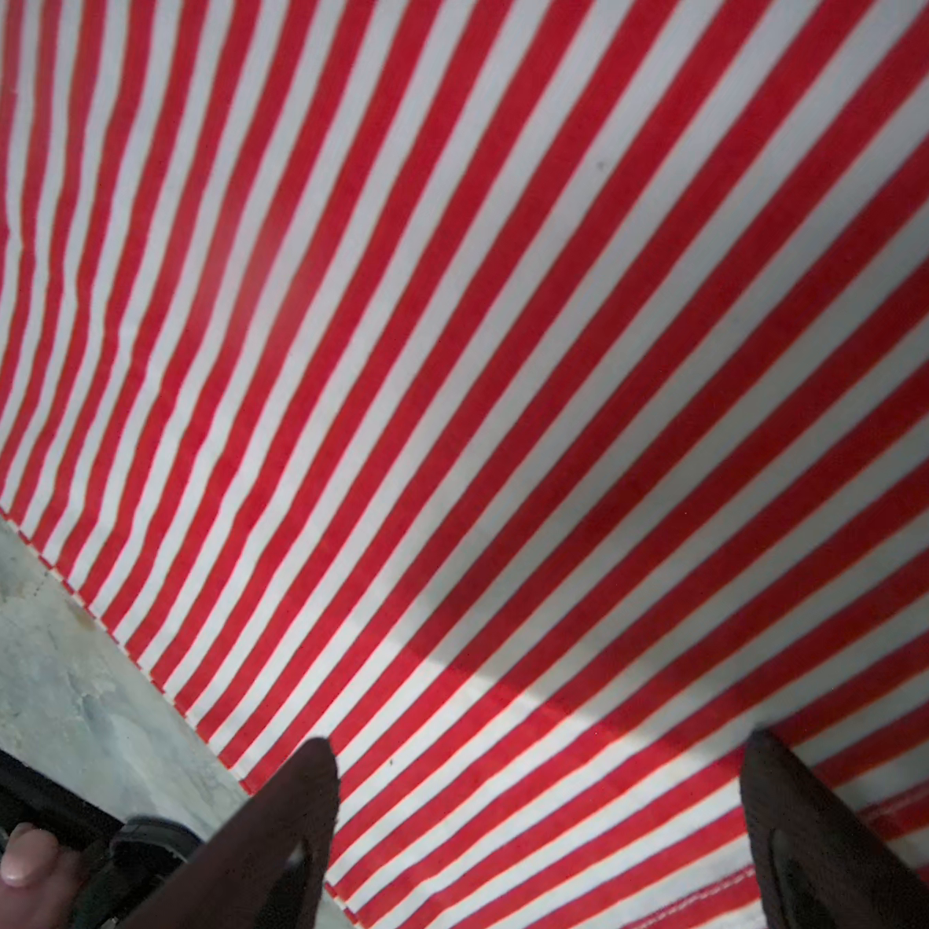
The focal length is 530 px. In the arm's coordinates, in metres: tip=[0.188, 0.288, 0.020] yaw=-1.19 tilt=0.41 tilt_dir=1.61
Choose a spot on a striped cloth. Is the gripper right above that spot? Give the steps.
Striped cloth: pixel (572, 387)
Where the gripper would land: (557, 707)
Error right in the picture ≈ 0.002 m
Error up in the picture ≈ 0.062 m
Picture right, in the arm's axes = (cos(yaw), sin(yaw)) = (cos(-1.19), sin(-1.19)) = (0.372, -0.928)
Picture up, in the arm's axes = (-sin(yaw), cos(yaw)) = (0.928, 0.372)
Move = error right · picture right + error up · picture up = 0.002 · (0.372, -0.928) + 0.062 · (0.928, 0.372) = (0.058, 0.021) m
New position = tip + move = (0.188, 0.288) + (0.058, 0.021) = (0.246, 0.309) m
Distance to move = √(0.058² + 0.021²) = 0.062 m
Lined up (within 0.02 m)? 0.062 ≥ 0.02, so no
